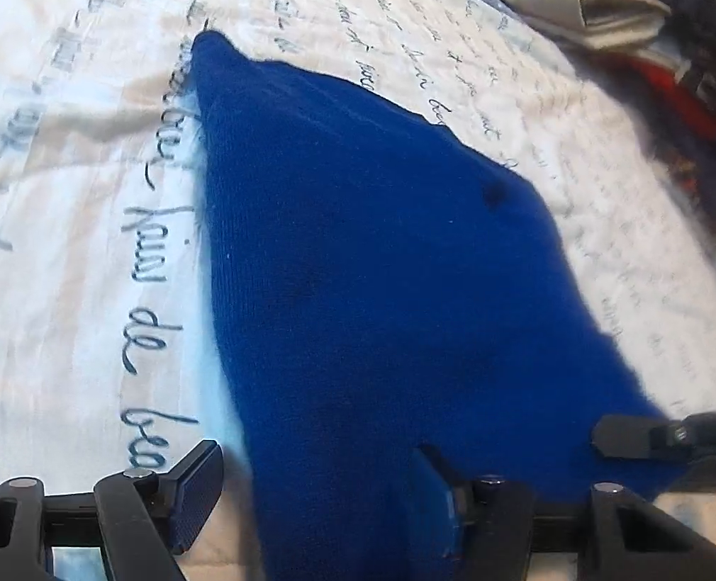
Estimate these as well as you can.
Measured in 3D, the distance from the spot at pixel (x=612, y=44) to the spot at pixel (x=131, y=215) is one thousand seven hundred nineteen millimetres.
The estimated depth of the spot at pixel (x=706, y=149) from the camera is one thousand four hundred eighty-eight millimetres.
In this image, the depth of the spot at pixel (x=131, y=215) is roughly one hundred eighty-five millimetres.
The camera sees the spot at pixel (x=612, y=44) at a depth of one thousand four hundred twenty-seven millimetres.
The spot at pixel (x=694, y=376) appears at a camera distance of four hundred six millimetres.
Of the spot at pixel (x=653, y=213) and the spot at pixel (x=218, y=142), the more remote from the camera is the spot at pixel (x=653, y=213).
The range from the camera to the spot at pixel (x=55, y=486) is one hundred nineteen millimetres.
